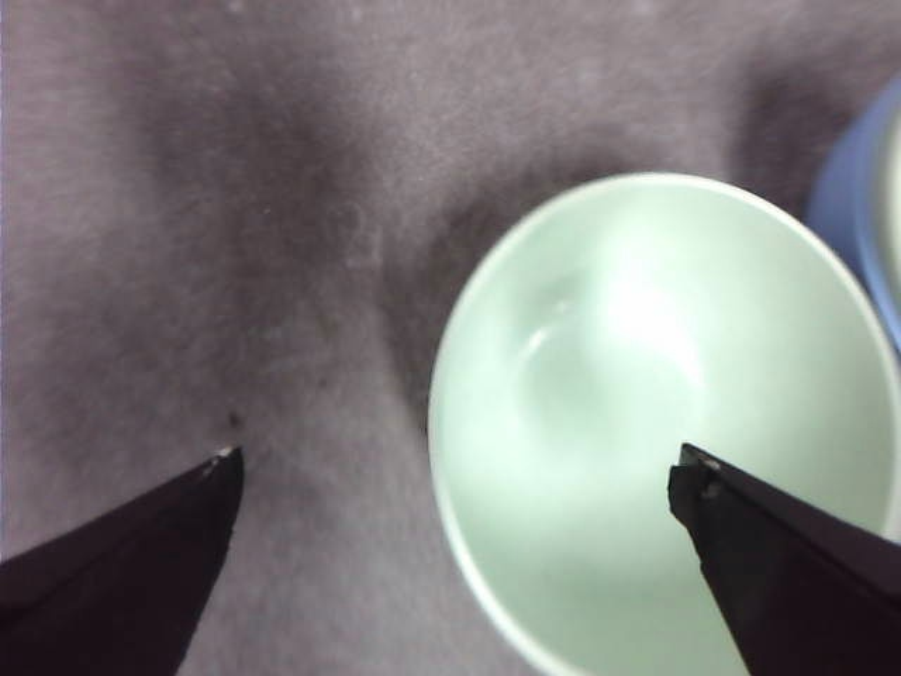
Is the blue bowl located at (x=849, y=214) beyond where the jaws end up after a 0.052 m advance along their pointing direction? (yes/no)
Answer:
Yes
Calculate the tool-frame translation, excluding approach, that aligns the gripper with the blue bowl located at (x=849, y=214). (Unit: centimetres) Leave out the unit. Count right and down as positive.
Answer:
(12.2, -3.6)
